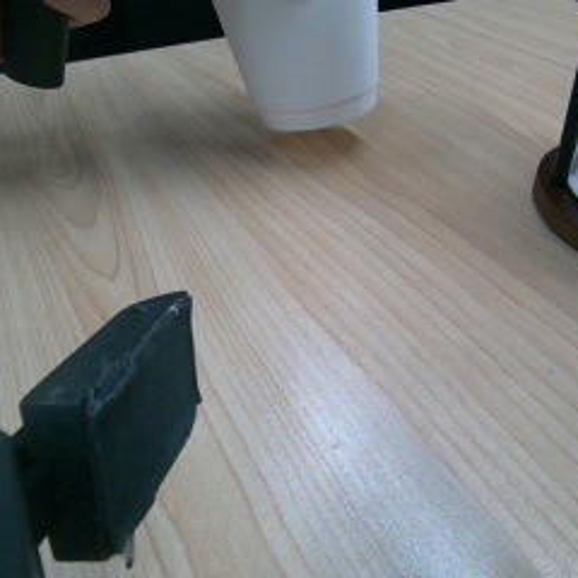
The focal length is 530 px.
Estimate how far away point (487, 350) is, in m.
0.170
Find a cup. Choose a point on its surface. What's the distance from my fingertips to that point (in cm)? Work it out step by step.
Where the fingertips would meet: pixel (394, 319), depth ~ 11.2 cm
Cup: pixel (302, 42), depth ~ 22.1 cm
Ahead = object depth - fingertip depth = 22.1 - 11.2 = 10.9 cm
Right of the fingertips ~ -3.0 cm
Down from the fingertips ~ -11.1 cm
Straight-line distance = sqrt(ahead**2 + right**2 + down**2) = sqrt(10.9**2 + (-3.0)**2 + (-11.1)**2) = 15.8 cm
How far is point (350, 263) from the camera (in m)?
0.203
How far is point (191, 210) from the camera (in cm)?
23.1
